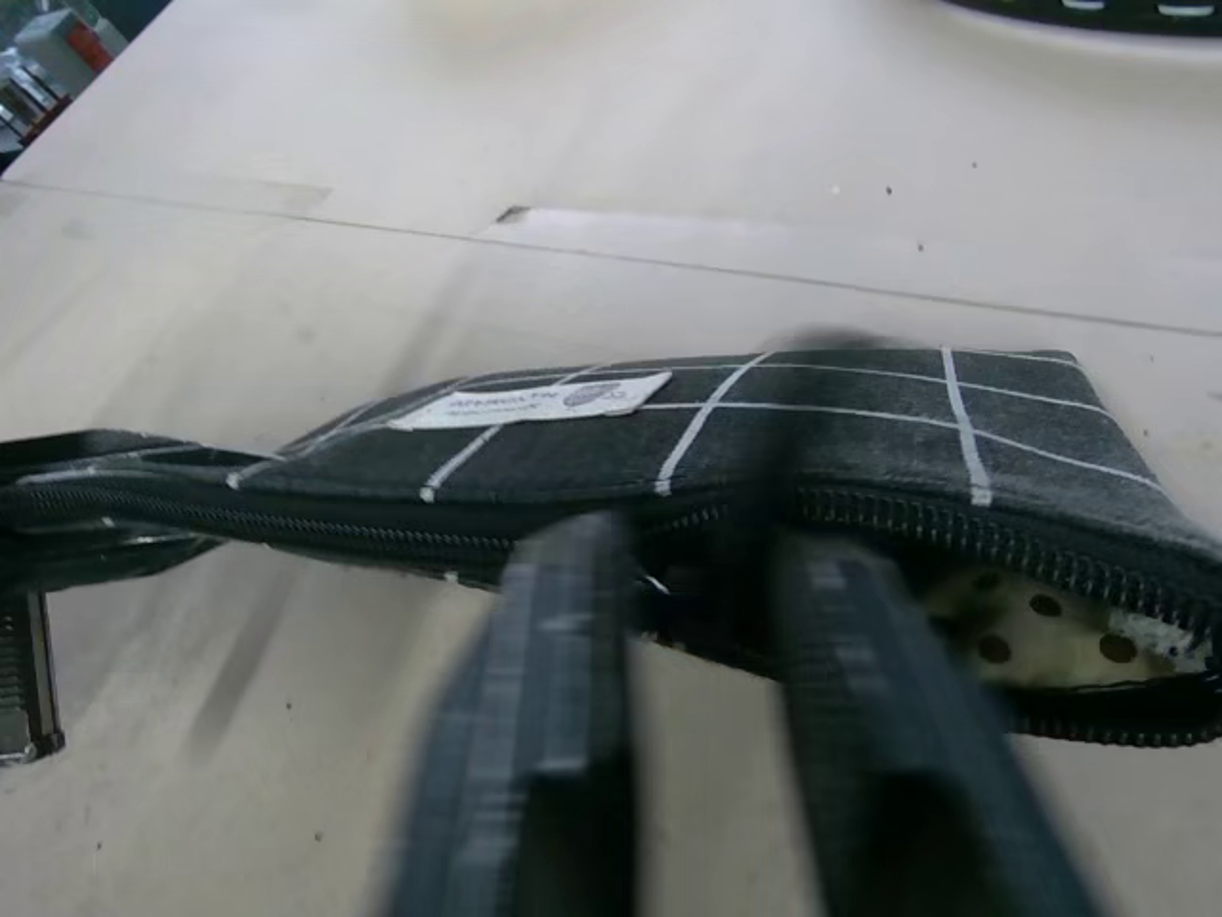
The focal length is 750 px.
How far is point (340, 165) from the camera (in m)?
0.354
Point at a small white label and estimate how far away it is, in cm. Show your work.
Pixel: (527, 400)
Endpoints: (397, 416), (654, 392)
Size in pixels = sqrt((654 - 397)**2 + (416 - 392)**2) = 258 px
Actual size ~ 5.1 cm
Distance from the camera = focal length * actual size / size in pixels = 750 * 5.1 / 258 = 14.8 cm
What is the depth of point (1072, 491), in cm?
8.8
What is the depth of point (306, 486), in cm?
11.6
